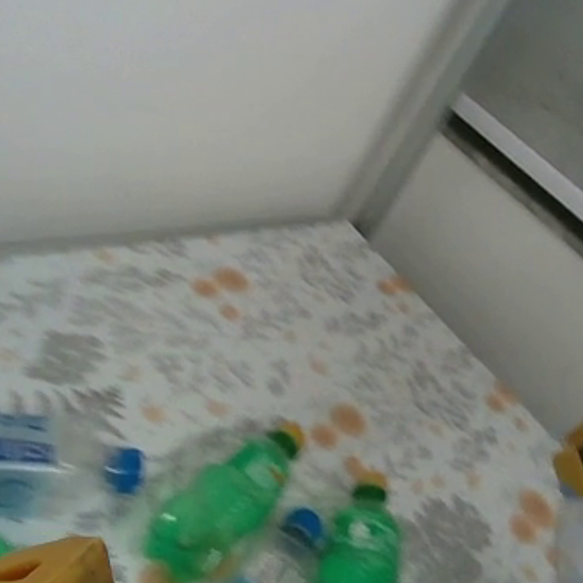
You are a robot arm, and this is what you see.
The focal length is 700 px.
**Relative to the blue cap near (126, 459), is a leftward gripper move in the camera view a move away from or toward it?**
toward

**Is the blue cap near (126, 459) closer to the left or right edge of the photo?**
left

